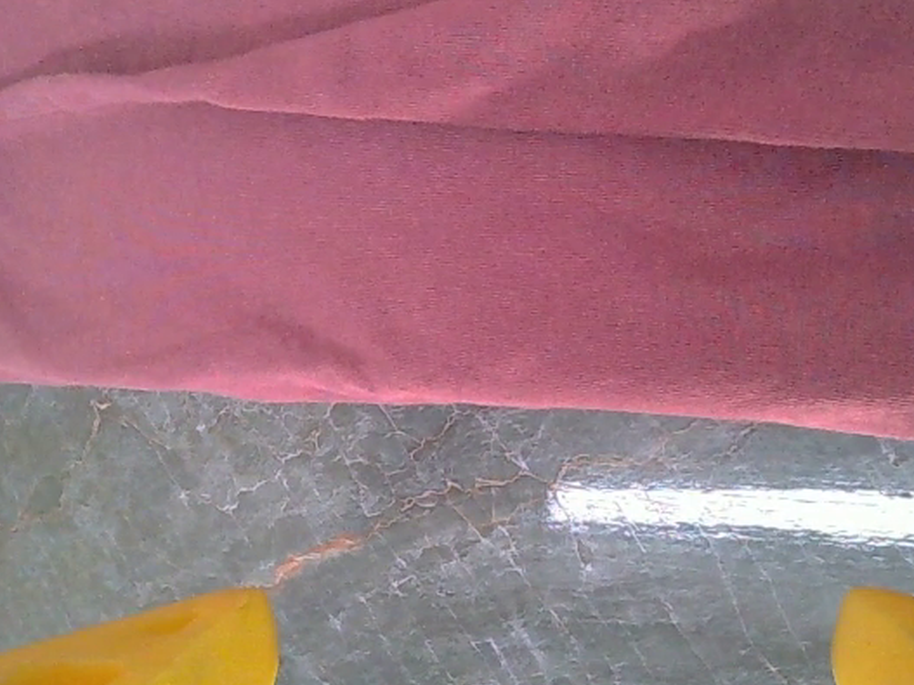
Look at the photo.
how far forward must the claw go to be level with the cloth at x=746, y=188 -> 2.2in more.
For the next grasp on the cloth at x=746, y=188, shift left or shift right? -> My answer: right.
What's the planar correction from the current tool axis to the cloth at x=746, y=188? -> You'd move 1.4in right and 1.9in up.
